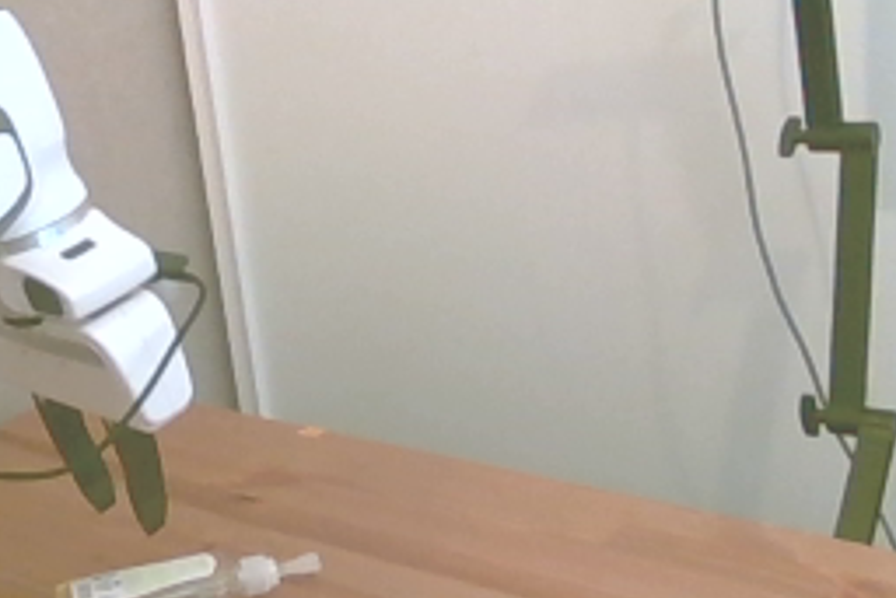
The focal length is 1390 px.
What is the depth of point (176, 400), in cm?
80.3
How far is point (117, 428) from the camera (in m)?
0.847
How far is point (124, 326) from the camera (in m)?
0.785
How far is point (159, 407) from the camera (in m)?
0.795
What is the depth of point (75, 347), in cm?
82.9
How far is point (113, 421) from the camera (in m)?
0.846
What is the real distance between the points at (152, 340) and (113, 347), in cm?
2.5
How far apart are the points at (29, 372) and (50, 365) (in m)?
0.034
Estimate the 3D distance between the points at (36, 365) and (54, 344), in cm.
3.4
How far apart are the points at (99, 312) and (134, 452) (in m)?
0.116
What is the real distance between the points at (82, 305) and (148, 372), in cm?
5.5
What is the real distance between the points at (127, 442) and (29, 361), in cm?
8.5
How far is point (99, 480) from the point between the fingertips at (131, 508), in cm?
3.0
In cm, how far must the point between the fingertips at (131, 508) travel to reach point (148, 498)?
4.1
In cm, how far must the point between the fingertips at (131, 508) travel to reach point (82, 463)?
4.4
